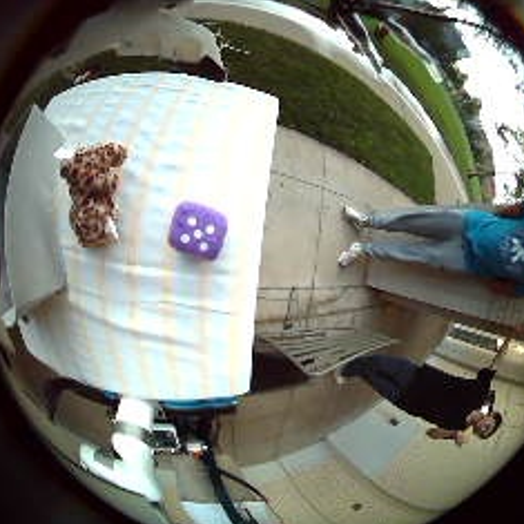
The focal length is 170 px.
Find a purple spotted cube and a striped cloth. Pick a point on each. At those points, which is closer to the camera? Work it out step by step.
Purple spotted cube: at (197, 233), depth ≈ 20.6 cm
Striped cloth: at (150, 322), depth ≈ 23.3 cm
Compare the depths: 20.6 < 23.3
Answer: purple spotted cube
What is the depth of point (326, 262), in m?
1.35
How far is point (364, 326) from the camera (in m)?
1.64
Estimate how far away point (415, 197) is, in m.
2.02
